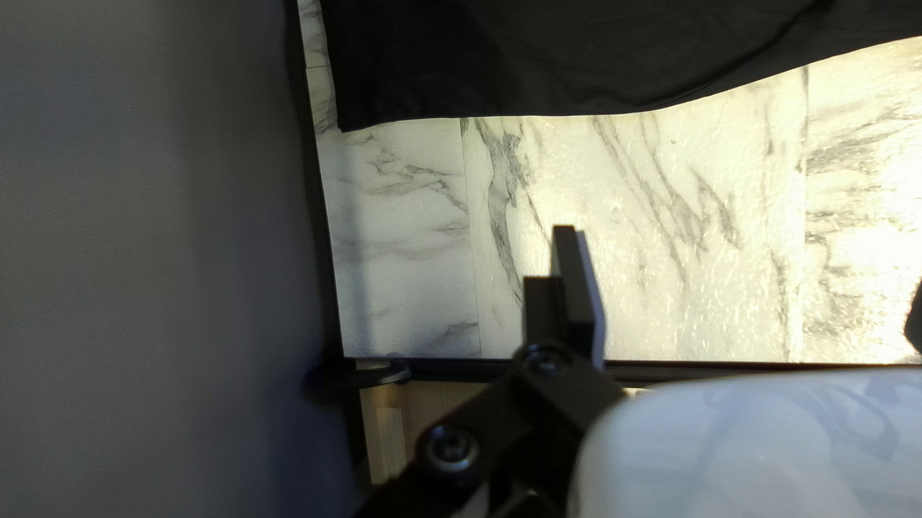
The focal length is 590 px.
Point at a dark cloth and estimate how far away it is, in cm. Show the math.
Position in the image: (479, 28)
Opposite edges: (327, 36), (910, 36)
Apparent span = 910 - 327 = 583 px
Actual span ≈ 50.7 cm
Depth = focal length × actual span / apparent span = 590 × 50.7 / 583 = 51.3 cm
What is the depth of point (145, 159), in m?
0.442
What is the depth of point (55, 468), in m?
0.377
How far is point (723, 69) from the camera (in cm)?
50.3
